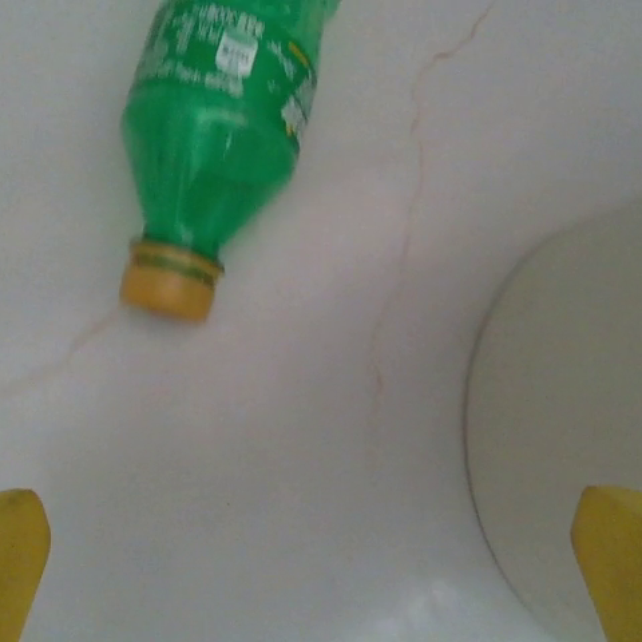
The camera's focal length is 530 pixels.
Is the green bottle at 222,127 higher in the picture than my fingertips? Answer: Yes
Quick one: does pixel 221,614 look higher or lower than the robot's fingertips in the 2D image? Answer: Lower
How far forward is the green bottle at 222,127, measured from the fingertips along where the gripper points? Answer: Approx. 10.1 cm
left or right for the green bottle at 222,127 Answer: Left
